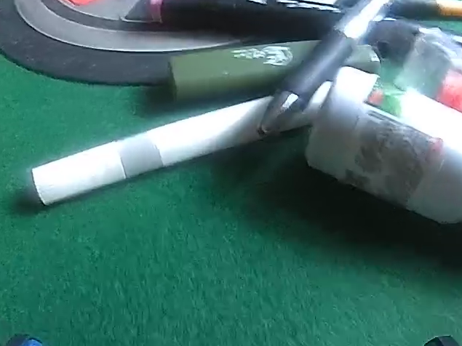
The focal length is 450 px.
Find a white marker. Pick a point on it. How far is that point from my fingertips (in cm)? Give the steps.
Where the fingertips would meet: at (232, 325), depth ~ 13.1 cm
White marker: at (169, 145), depth ~ 12.3 cm
Ahead = object depth - fingertip depth = 12.3 - 13.1 = -0.8 cm
Right of the fingertips ~ -1.8 cm
Down from the fingertips ~ -5.3 cm
Total distance = sqrt(ahead**2 + right**2 + down**2) = sqrt((-0.8)**2 + (-1.8)**2 + (-5.3)**2) = 5.7 cm
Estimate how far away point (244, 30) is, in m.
0.16
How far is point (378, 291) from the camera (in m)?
0.11
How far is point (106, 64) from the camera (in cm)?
14.9
